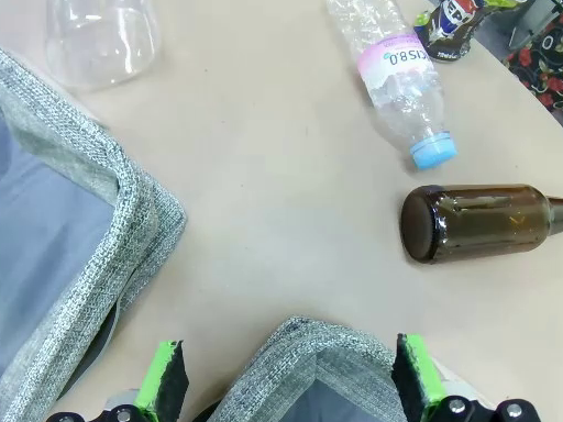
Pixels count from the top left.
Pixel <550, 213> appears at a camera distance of 25.6 cm.
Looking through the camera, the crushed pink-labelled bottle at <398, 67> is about 26.8 cm away.
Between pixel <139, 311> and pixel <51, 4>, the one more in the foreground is pixel <139, 311>.
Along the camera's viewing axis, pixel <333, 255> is 27.2 cm out.
